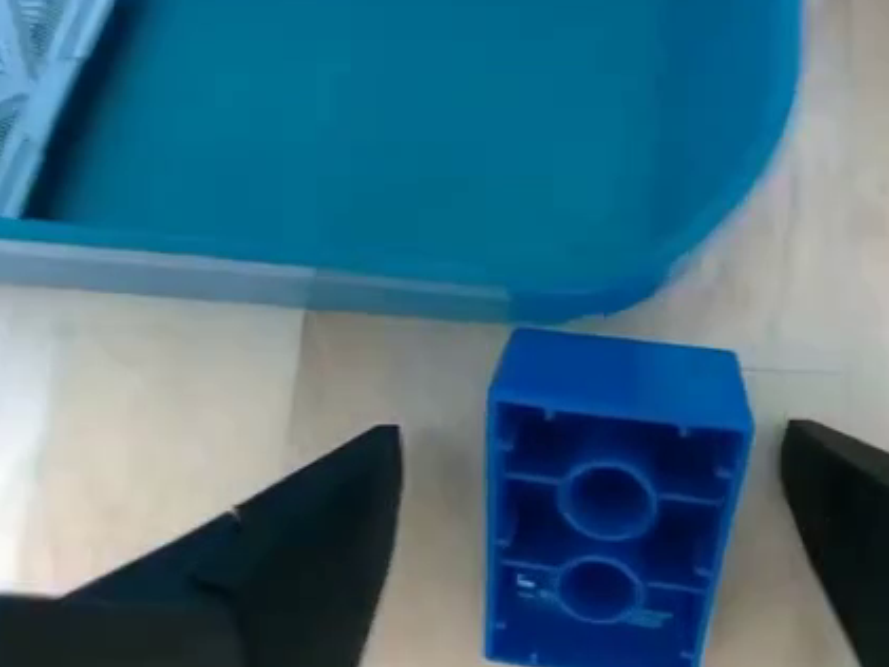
Before approaching the teal box at pixel 374,108, how far must I move horizontally and vertically to be lined up? Give it in millimetres. Leave out the unit. Count right and up as positive.
=> -38, +50
If the end effector travels 90 mm straight along where it's pointed, does it stop short of the teal box at pixel 374,108?
=> no
